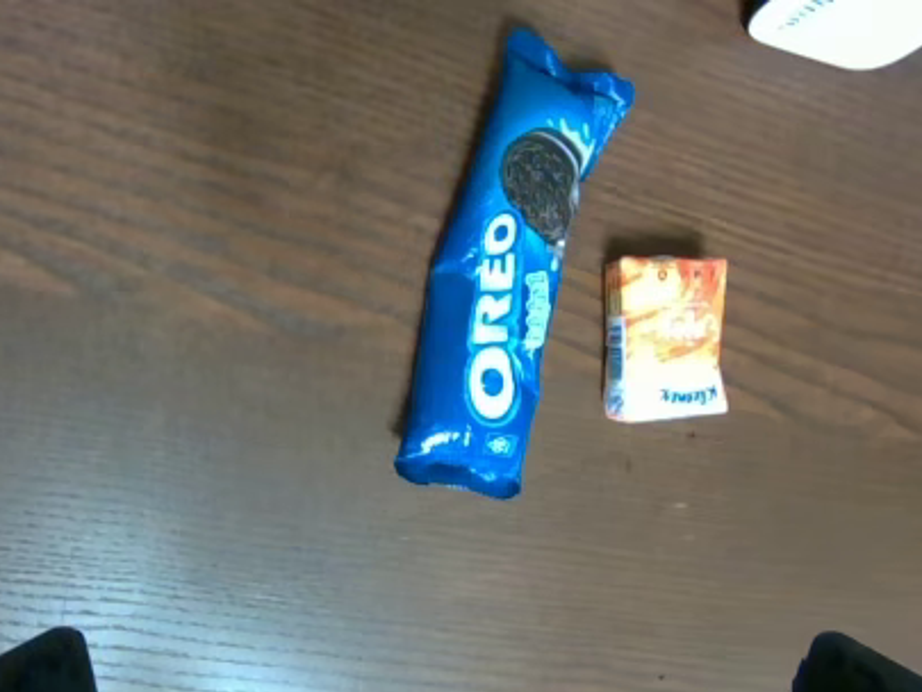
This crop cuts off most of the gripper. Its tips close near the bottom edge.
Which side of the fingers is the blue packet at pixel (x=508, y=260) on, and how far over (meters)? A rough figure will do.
Should be 0.03 m right.
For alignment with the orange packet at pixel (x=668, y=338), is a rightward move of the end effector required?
yes
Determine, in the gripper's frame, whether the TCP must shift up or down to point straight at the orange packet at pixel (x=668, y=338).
Move the gripper down.
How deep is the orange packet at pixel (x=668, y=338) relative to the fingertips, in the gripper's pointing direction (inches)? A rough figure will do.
Roughly 10 in.
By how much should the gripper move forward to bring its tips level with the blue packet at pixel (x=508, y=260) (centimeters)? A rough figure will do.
23 cm along the approach axis.
